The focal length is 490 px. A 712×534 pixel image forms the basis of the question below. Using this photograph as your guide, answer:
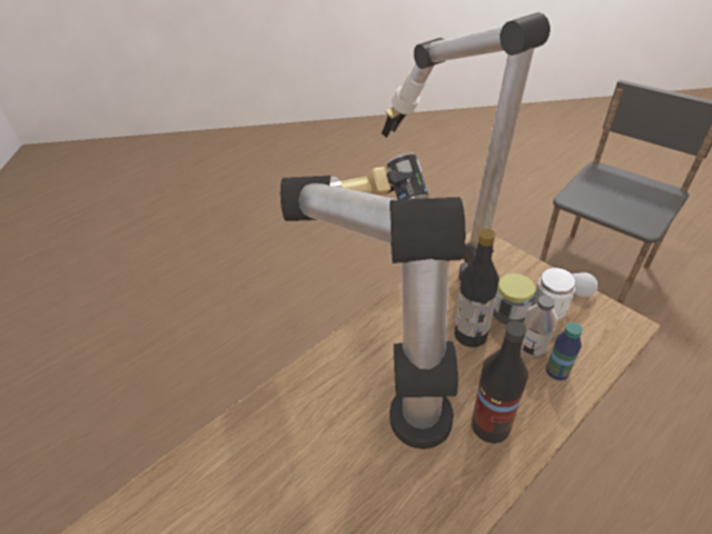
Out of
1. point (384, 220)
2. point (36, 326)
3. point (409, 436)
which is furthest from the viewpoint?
point (36, 326)

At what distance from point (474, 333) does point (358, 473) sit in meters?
0.379

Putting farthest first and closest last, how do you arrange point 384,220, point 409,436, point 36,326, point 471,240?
point 36,326 > point 471,240 > point 409,436 > point 384,220

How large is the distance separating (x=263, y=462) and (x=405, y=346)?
375mm

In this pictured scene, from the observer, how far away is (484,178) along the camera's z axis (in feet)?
3.325

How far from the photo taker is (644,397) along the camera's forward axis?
1.931 meters

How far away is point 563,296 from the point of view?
3.522 ft

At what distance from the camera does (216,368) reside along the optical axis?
2154 mm

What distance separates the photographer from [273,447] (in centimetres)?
95.2

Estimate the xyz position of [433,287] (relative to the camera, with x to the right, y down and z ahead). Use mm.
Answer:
(117, 31, 734)

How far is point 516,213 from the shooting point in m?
2.805

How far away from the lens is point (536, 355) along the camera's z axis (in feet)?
3.444

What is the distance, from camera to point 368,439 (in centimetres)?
95.2

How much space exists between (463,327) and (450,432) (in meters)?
0.229

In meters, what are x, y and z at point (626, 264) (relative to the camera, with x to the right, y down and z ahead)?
(1.364, -0.014, 2.460)

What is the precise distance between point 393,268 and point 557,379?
61.19 inches

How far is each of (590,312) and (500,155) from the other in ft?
1.511

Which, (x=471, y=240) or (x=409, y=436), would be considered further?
(x=471, y=240)

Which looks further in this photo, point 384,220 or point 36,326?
point 36,326

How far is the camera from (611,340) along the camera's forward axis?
1.084 meters

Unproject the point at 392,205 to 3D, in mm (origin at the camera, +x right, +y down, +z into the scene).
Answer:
(52, -89, 701)

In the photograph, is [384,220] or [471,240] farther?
[471,240]

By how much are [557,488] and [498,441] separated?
39.17 inches
